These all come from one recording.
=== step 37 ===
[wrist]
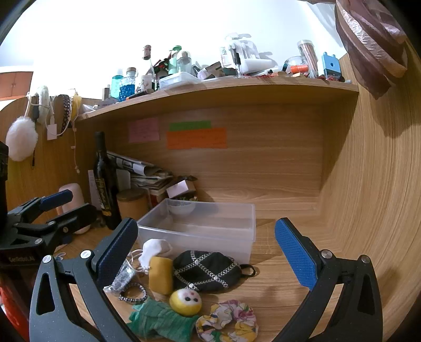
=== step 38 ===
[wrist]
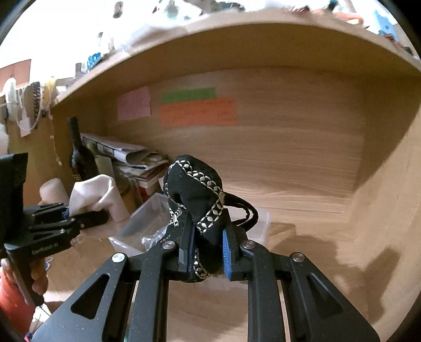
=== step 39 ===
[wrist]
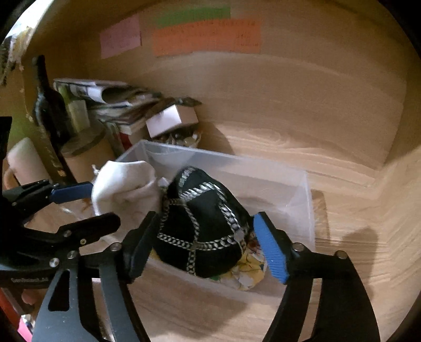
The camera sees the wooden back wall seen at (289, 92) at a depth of 22 cm.
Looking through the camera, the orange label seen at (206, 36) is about 20 cm away.
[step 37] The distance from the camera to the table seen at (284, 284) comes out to 22 cm.
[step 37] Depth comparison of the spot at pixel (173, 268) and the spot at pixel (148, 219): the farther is the spot at pixel (148, 219).
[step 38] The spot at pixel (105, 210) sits 16 cm from the camera.
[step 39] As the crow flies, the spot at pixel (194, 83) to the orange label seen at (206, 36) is 10 cm.
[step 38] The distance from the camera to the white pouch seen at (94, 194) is 15 cm.
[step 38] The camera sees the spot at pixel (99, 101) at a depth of 43 cm.
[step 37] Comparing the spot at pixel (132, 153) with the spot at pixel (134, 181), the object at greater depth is the spot at pixel (132, 153).
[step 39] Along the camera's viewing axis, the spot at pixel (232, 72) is 24 cm out.
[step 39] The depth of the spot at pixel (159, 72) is 28 cm.
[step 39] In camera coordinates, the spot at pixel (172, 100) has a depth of 27 cm.
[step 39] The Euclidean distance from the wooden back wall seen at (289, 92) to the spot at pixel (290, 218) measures 20 cm.
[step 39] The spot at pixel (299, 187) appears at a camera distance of 18 cm.
